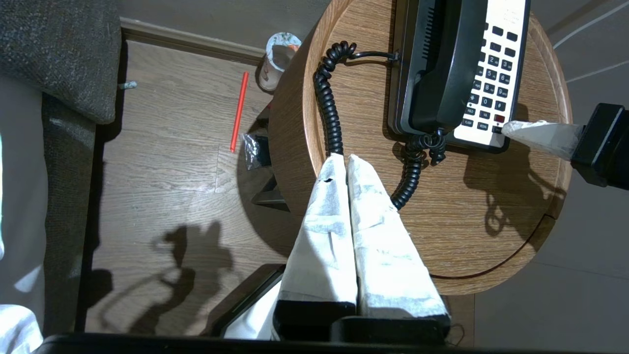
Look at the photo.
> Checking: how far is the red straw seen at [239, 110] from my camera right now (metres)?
About 0.909 metres.
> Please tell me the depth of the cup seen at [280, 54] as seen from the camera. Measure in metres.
About 0.782 metres.
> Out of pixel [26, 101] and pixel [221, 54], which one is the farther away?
Pixel [221, 54].
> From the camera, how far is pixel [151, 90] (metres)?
About 0.827 metres.
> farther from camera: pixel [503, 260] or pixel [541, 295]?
Pixel [541, 295].
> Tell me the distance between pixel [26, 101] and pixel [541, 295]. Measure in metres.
About 1.227 metres.
